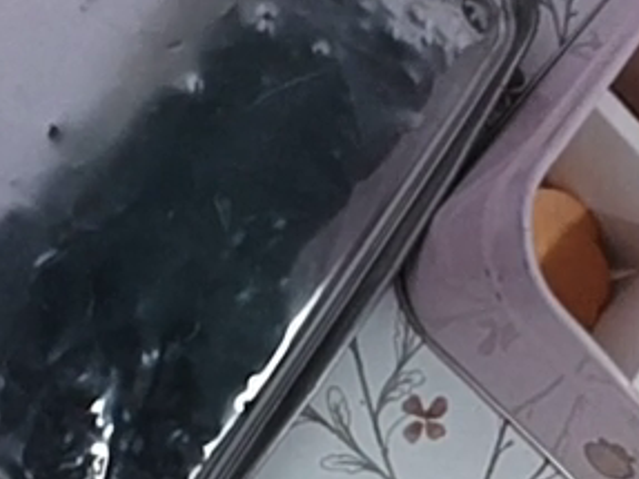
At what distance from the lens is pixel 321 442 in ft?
0.53

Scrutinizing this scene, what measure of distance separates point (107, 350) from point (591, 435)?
10.2cm

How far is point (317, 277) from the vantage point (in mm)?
166

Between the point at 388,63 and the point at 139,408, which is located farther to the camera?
the point at 388,63

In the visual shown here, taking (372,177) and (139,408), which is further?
(372,177)

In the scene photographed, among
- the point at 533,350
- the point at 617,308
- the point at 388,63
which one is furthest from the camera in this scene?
the point at 388,63

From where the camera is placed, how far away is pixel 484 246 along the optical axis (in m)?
0.13

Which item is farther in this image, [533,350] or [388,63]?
[388,63]

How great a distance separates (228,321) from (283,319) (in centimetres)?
1.2

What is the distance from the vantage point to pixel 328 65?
177 millimetres

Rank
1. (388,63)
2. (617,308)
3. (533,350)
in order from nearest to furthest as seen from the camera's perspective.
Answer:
(533,350)
(617,308)
(388,63)

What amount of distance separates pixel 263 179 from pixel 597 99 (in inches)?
2.88

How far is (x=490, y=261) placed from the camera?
129 mm

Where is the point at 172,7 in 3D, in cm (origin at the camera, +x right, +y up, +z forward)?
(-3.4, 5.5, 17.1)

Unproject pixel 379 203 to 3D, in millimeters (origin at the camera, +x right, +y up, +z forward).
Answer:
(14, 8, 173)

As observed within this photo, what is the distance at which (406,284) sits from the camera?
172mm

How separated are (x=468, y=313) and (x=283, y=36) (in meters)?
0.08

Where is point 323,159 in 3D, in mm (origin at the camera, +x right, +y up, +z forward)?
(1, 18, 172)

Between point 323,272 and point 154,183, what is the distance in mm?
42

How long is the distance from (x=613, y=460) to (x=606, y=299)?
0.126 feet

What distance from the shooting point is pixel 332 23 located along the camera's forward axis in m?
0.18

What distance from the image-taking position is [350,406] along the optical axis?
16.6 centimetres

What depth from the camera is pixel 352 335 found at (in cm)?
15.9
